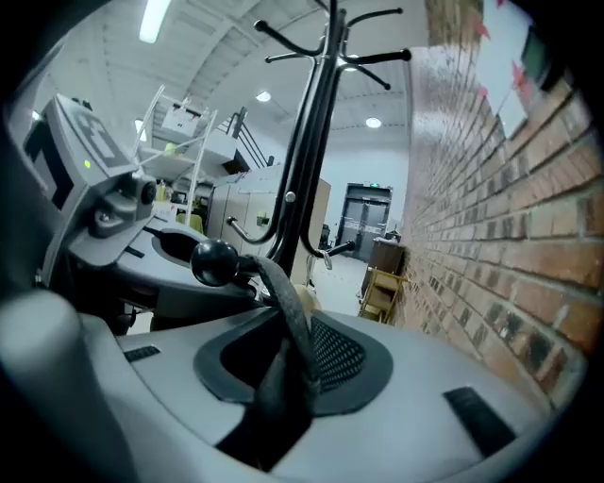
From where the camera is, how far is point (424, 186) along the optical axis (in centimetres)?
114.8

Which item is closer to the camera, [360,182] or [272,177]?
[272,177]

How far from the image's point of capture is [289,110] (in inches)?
138.56

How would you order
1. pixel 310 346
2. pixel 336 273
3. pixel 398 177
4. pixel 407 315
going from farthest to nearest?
pixel 398 177, pixel 336 273, pixel 407 315, pixel 310 346

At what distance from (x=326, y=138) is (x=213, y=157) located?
3759mm

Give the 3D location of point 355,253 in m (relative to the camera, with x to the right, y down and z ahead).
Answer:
(1.758, 0.398, 4.443)

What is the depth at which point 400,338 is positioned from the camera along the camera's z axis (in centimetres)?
5.5

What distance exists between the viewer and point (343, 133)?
4374 mm

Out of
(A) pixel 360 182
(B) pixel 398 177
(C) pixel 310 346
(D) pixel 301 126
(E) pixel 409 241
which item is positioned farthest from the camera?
(A) pixel 360 182

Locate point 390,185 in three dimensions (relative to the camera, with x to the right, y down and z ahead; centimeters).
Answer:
(267.5, -167.5, 371.6)

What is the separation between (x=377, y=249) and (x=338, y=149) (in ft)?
14.684

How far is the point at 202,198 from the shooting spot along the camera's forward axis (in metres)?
3.328

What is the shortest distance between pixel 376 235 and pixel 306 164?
4.503 meters

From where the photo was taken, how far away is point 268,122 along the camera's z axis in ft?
12.021

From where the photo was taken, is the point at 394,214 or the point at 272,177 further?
the point at 394,214

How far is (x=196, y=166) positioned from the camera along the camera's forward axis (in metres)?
0.973

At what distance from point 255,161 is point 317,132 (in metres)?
4.183

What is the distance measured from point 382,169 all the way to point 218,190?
181.80 inches

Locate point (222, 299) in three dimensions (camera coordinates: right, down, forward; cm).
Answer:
(-5.2, 3.9, 8.4)

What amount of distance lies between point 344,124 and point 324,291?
518.3 centimetres

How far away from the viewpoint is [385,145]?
143.97 inches

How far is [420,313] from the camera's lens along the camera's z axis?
0.547 m

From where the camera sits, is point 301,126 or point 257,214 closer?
point 301,126
